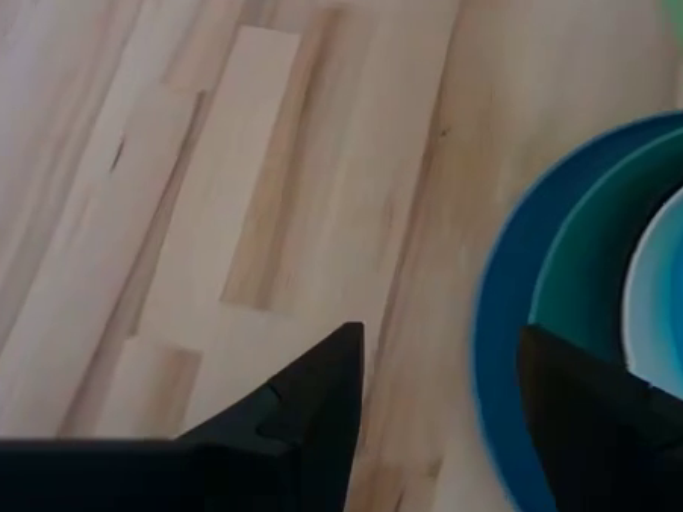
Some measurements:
Operator: how far away is pixel x=24, y=118 from the camera in this shot
(in cm)
Robot: around 33.9 centimetres
Operator: How far does pixel x=305, y=308 sit from pixel x=232, y=78? (in cm)
Robot: around 15.6 centimetres
Operator: Can you tell how far pixel x=517, y=97 is from the camera? (in cm)
Robot: around 28.5 centimetres
